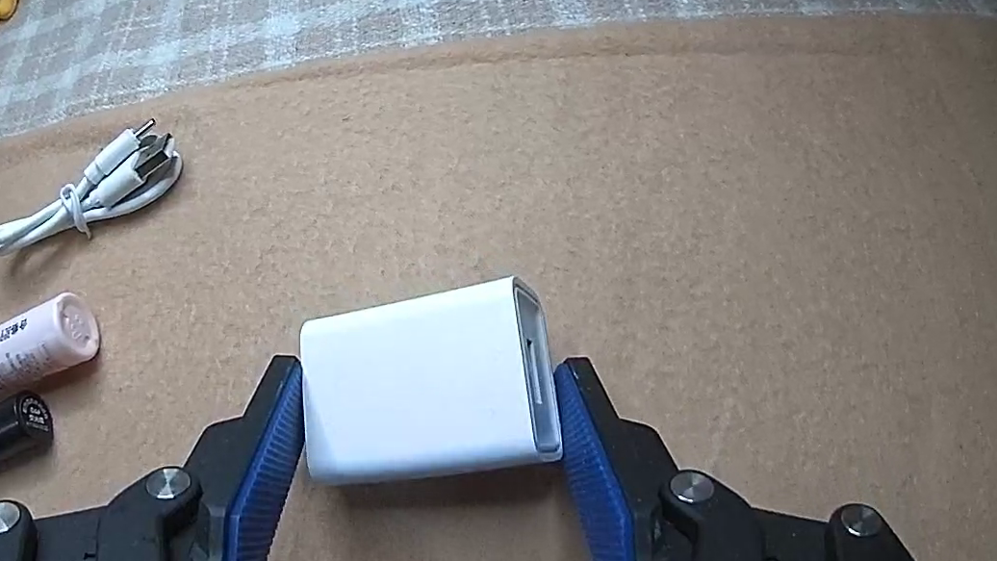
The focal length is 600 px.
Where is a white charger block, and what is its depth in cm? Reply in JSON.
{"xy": [433, 384], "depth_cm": 10.4}
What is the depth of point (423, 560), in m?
0.12
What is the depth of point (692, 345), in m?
0.13
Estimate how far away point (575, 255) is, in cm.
14.4
